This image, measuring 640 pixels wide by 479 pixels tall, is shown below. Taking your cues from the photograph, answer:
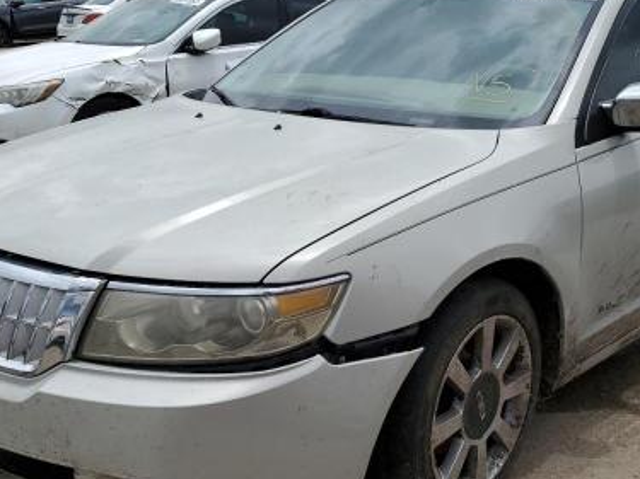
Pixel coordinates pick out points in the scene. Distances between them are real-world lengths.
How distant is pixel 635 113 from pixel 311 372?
1475 mm

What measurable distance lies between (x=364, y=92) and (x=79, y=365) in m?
1.58

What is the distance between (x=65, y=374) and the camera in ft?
7.75

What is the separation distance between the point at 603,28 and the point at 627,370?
1474 mm

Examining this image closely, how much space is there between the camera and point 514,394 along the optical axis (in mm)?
3018

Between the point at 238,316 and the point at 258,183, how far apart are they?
0.56 m

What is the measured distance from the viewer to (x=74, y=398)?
2318 mm

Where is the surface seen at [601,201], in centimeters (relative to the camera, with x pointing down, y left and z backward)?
(-12, -92, -320)

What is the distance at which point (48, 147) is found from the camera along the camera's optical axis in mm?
3368

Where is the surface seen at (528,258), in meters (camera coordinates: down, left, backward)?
(0.06, -0.61, -2.90)

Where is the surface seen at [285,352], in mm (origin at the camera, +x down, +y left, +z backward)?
(265, 80, -2339)

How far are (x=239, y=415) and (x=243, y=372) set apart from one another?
99mm

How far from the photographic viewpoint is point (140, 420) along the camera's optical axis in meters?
2.27

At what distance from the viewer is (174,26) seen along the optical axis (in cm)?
780

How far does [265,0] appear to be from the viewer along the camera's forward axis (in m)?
8.34

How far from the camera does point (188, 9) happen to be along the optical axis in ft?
26.4

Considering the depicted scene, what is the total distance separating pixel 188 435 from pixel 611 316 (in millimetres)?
1752

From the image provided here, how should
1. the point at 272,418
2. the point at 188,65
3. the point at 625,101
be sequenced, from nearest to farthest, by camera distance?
the point at 272,418, the point at 625,101, the point at 188,65

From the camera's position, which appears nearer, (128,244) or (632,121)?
(128,244)

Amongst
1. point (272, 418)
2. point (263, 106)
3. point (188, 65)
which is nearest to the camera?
point (272, 418)

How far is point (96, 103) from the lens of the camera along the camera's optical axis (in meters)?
7.27

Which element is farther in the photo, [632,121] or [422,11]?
[422,11]

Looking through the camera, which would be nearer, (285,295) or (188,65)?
(285,295)
